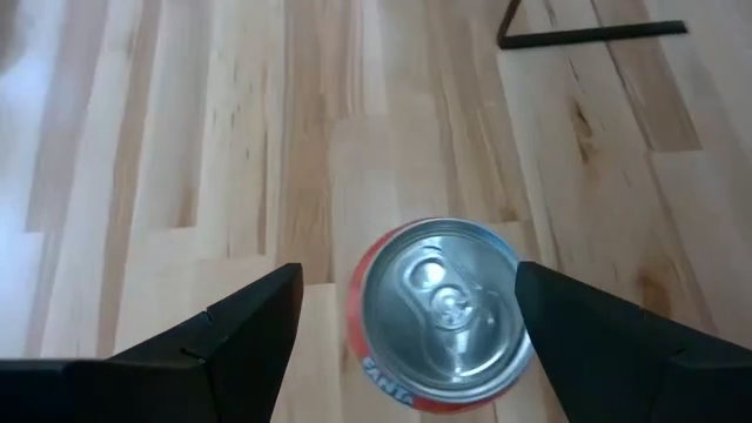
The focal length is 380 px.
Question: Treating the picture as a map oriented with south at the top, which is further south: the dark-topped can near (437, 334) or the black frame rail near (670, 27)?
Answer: the black frame rail

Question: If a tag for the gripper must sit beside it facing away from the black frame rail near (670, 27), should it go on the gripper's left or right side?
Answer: left

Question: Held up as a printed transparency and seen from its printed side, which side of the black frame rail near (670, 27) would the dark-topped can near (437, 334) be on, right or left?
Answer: left

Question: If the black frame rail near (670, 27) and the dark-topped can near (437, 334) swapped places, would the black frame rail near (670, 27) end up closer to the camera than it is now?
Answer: yes

